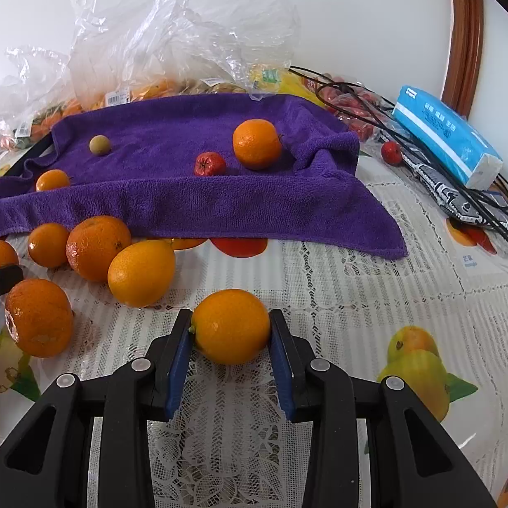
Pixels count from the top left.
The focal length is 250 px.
Operator: I'm curious how wide the smooth orange is.
[1] 32 millimetres [2] 56 millimetres [3] 18 millimetres
Robot: 1
